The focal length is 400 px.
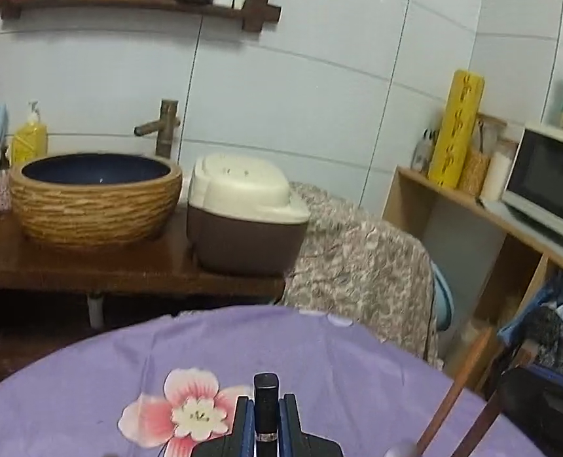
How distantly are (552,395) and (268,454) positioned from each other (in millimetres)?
96

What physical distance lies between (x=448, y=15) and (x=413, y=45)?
19.6 cm

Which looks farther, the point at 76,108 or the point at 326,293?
the point at 76,108

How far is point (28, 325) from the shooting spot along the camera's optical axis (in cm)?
85.2

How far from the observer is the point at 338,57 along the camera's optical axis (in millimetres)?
1117

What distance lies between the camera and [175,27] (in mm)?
962

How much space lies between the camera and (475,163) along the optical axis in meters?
1.084

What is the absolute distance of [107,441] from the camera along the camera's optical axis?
0.329 meters

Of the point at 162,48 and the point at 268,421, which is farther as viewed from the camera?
the point at 162,48

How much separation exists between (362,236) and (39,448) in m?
0.687

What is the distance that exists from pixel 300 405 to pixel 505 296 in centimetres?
87.5

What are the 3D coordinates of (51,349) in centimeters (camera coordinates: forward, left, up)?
(80.4, 54.4, -26.4)

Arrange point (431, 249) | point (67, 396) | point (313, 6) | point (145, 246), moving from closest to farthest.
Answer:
point (67, 396) → point (145, 246) → point (313, 6) → point (431, 249)

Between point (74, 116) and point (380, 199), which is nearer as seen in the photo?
point (74, 116)

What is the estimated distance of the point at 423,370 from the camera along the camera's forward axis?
547 millimetres

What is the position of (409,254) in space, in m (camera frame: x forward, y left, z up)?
(0.859, -0.283, -0.051)

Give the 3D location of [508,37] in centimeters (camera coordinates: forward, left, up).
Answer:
(105.3, -72.5, 65.9)

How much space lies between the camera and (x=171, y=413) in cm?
39.0

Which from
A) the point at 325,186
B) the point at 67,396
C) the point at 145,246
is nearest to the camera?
the point at 67,396

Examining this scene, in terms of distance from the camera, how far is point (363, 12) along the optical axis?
1080 mm

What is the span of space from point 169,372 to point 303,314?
237 millimetres

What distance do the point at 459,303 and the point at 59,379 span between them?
1.151 meters

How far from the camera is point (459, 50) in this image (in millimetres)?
1203
